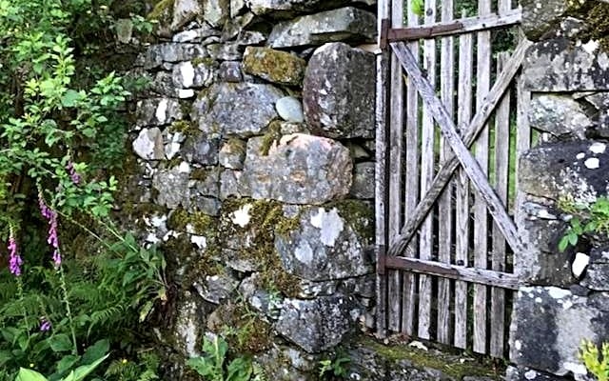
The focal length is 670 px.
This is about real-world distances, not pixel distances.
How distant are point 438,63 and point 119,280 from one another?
2.39m

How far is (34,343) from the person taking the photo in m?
4.08

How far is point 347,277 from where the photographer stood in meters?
3.44

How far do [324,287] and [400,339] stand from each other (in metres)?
0.47

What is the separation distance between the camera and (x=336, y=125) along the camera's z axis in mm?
3350

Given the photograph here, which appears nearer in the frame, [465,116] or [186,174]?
[465,116]

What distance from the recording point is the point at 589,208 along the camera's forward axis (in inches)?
80.0

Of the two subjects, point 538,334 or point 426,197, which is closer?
point 538,334

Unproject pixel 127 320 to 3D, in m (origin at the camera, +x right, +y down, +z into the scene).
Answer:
(-1.12, 0.82, 4.25)

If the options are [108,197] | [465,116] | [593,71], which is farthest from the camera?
[108,197]

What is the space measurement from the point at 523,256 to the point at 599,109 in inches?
21.0

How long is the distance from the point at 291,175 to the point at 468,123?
3.01 feet

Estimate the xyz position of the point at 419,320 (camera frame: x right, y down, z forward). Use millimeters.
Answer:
(568, 643, 3330)

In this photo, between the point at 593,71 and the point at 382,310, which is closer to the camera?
the point at 593,71

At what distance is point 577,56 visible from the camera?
2.07 m

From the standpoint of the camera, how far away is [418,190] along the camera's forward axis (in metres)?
3.34

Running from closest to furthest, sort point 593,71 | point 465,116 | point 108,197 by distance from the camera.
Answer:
1. point 593,71
2. point 465,116
3. point 108,197

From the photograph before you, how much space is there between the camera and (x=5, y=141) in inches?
186

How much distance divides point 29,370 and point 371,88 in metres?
2.04

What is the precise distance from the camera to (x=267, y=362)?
11.6ft

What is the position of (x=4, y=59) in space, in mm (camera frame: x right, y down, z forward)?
(-1939, -845, 4344)

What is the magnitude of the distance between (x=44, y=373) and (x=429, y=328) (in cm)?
230

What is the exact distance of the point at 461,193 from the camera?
3.12 metres
